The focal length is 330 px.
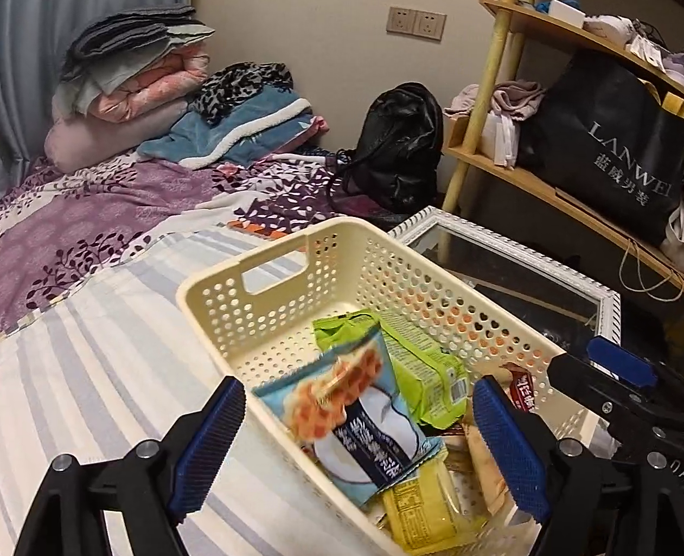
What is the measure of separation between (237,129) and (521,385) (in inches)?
39.70

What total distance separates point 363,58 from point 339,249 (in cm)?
83.3

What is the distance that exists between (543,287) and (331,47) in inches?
37.29

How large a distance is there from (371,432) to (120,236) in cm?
68.4

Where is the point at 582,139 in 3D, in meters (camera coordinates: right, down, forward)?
(0.410, -0.247, 0.430)

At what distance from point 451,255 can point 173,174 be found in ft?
2.540

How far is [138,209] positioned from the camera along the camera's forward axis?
0.688 metres

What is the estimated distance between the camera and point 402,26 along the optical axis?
0.742 meters

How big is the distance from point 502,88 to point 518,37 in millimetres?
244

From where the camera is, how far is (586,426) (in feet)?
0.521

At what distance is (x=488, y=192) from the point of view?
840 mm

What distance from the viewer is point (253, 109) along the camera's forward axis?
962 mm

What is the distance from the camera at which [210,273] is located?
9.90 inches

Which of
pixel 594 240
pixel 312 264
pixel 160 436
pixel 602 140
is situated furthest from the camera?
pixel 594 240

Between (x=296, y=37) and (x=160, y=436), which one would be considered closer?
(x=160, y=436)

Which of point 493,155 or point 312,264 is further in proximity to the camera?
point 493,155

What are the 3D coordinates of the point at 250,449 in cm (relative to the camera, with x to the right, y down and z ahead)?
(-7.6, 13.9, 24.0)

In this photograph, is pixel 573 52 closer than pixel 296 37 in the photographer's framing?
Yes

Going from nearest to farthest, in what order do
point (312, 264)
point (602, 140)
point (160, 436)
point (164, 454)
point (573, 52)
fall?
point (164, 454), point (160, 436), point (312, 264), point (602, 140), point (573, 52)

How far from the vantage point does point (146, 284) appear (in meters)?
0.408

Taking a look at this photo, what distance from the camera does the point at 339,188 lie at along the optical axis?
84.6 cm

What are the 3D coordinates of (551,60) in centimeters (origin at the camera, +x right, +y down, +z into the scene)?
(48.1, -52.0, 54.2)

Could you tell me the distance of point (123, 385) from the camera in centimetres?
27.1
